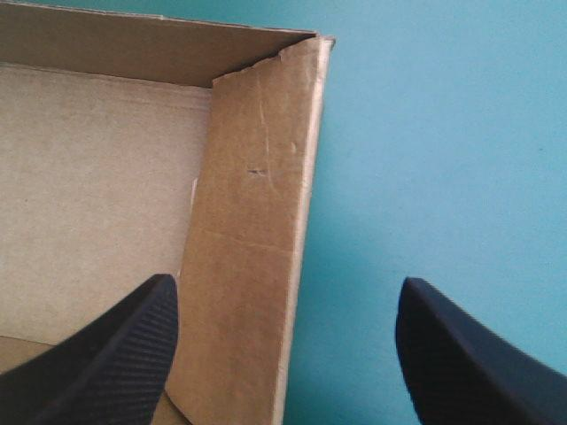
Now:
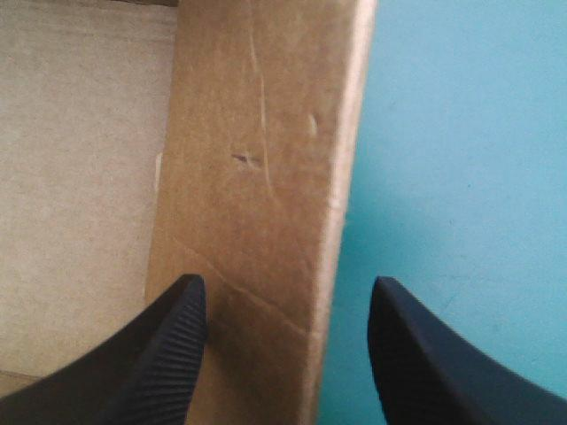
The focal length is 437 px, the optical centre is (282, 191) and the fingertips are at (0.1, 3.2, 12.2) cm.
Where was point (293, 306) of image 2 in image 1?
[283, 241]
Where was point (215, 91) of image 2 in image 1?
[237, 136]
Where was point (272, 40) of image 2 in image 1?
[272, 107]
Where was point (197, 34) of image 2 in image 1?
[226, 105]
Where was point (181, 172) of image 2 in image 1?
[212, 187]
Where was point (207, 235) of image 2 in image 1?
[231, 221]
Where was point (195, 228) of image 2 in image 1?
[222, 219]
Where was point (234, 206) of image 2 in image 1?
[249, 199]
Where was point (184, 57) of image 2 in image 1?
[216, 118]
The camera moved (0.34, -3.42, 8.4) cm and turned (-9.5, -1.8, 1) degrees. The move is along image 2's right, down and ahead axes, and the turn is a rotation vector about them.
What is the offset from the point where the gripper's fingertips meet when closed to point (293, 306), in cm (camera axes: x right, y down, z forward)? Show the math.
Same point in image 1: (283, 241)
Lens distortion: small
Without the rotation = (283, 241) rotated by (9.5, 1.8, -1) degrees = (297, 168)
Shift in y = 168 − 306 = -138 px
Pixels from centre = 168 − 191 = -23 px
Depth = (focal length × move down − pixels from centre × move ahead) ÷ shift = (437 × (-3.42) − (-23) × 8.4) ÷ (-138) = (-1494.54 − (-193.2)) ÷ (-138) = -1301.34 ÷ (-138) = 9.4 cm
Right of the camera = (x − centre x) × depth ÷ focal length = (293 − 282) × 9.4 ÷ 437 = 0.2 cm
Down from the camera = (y − centre y) × depth ÷ focal length = (306 − 191) × 9.4 ÷ 437 = 2.5 cm
Offset = (right, down, depth) − fingertips = (0.2, 2.5, 9.4) − (0.1, 3.2, 12.2) = (0.1, -0.7, -2.8) cm
Would the fingertips close on that exact spot? maybe
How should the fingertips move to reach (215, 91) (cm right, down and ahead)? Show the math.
Same point in image 1: (237, 136)
Lens distortion: small
Without the rotation = (237, 136) rotated by (9.5, 1.8, -1) degrees = (248, 61)
Shift in x = 248 − 215 = 33 px
Pixels from centre = 248 − 282 = -34 px
Depth = (focal length × move right − pixels from centre × move ahead) ÷ shift = (437 × 0.34 − (-34) × 8.4) ÷ 33 = (148.58 − (-285.6)) ÷ 33 = 434.18 ÷ 33 = 13.2 cm
Right of the camera = (x − centre x) × depth ÷ focal length = (215 − 282) × 13.2 ÷ 437 = -2.0 cm
Down from the camera = (y − centre y) × depth ÷ focal length = (91 − 191) × 13.2 ÷ 437 = -3.0 cm
Offset = (right, down, depth) − fingertips = (-2.0, -3.0, 13.2) − (0.1, 3.2, 12.2) = (-2.1, -6.2, 1.0) cm
Would the fingertips close on that exact spot? no
